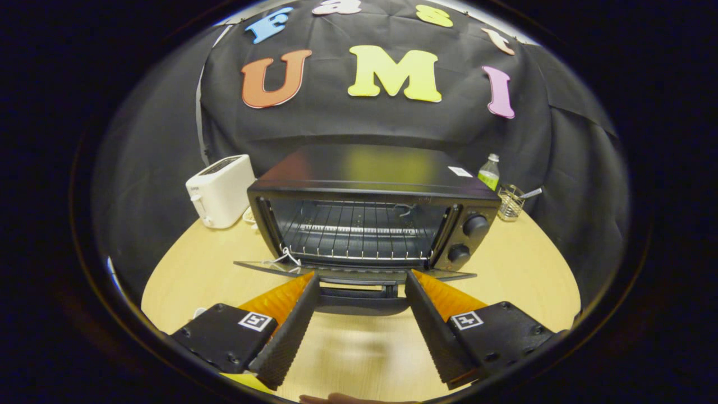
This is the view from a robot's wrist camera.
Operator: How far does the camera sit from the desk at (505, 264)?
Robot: 28.5 cm.
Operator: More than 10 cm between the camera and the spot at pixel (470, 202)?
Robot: Yes.
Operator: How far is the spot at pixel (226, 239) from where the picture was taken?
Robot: 33.7 cm.
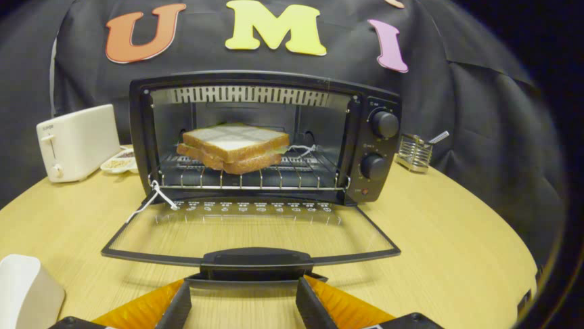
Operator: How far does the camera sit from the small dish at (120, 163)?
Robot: 34.1 cm.
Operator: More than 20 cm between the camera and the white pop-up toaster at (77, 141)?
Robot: Yes.
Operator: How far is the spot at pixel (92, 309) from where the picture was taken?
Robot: 7.4 cm.
